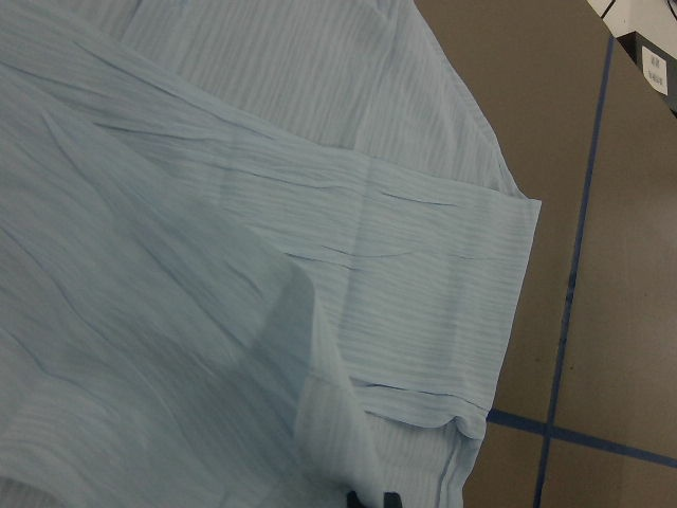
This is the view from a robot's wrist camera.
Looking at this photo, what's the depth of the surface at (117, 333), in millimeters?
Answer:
205 millimeters
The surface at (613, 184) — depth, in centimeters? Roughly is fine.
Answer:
50 centimeters
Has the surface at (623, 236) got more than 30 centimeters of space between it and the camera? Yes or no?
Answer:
yes
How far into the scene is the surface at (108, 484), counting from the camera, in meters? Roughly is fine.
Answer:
0.20 meters
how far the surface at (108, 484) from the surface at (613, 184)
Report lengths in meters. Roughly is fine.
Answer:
0.50 meters
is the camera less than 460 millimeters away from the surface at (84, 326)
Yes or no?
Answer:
yes
